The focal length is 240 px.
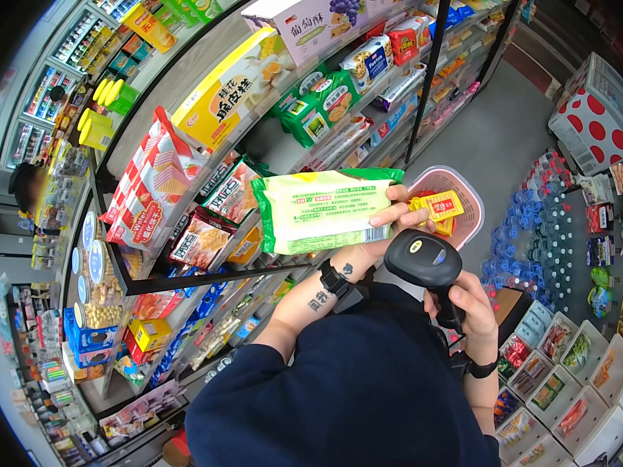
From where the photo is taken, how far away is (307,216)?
290 millimetres

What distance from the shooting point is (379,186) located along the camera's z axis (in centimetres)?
28.9

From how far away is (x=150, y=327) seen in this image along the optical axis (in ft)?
1.85

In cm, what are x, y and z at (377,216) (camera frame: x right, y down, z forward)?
(8.3, -2.1, 29.4)

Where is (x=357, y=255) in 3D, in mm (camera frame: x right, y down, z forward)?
(78, 37, 403)

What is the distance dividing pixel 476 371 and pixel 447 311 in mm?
163

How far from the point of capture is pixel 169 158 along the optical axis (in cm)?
33.7

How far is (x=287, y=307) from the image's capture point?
0.45m

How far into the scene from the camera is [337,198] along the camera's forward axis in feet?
0.94

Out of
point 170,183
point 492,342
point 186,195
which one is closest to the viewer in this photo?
point 492,342

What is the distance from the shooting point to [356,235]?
0.31 meters

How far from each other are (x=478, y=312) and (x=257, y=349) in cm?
32.4

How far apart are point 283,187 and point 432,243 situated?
0.19 meters

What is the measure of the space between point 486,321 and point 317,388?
9.21 inches

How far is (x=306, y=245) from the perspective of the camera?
304 millimetres

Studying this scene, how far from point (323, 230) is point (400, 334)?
0.658ft

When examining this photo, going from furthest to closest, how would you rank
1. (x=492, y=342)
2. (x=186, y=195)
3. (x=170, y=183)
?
1. (x=186, y=195)
2. (x=170, y=183)
3. (x=492, y=342)

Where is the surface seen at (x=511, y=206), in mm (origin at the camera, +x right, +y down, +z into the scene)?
(1371, -206, 1217)

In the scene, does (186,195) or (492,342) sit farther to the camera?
(186,195)

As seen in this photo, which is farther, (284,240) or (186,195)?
(186,195)

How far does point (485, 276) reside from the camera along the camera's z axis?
4.098 feet

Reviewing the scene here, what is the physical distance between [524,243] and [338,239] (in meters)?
1.80
